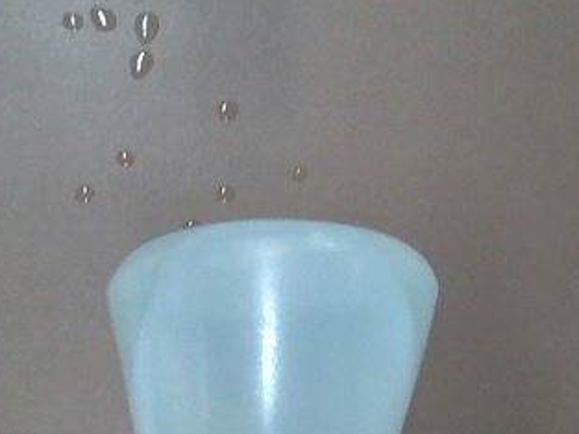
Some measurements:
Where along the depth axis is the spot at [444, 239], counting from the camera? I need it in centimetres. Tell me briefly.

Measured from the camera, the spot at [444, 239] is 43.2 centimetres away.

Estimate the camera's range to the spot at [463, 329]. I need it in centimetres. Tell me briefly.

The camera is separated from the spot at [463, 329] by 43.9 centimetres.

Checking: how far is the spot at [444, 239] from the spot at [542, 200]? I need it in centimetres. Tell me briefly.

The estimated distance from the spot at [542, 200] to the spot at [444, 239] is 6.8 centimetres.

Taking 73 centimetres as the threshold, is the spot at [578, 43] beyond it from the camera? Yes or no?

No.

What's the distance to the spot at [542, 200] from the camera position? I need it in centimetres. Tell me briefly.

Relative to the camera, the spot at [542, 200] sits at a depth of 43.9 centimetres.

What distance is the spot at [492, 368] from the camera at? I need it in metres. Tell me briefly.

In camera coordinates, the spot at [492, 368] has a depth of 0.444 metres.

